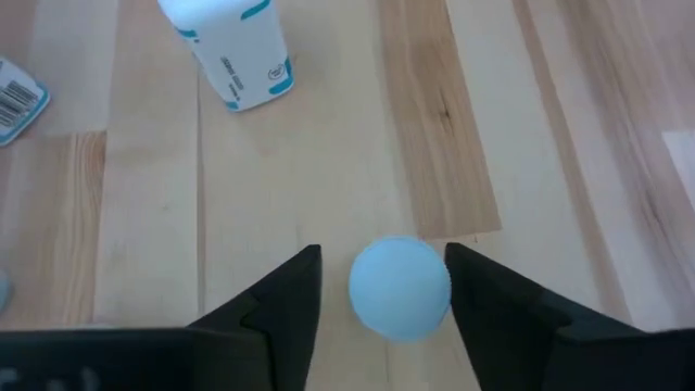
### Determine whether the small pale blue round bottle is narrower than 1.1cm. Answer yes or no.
no

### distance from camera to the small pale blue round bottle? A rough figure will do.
9cm

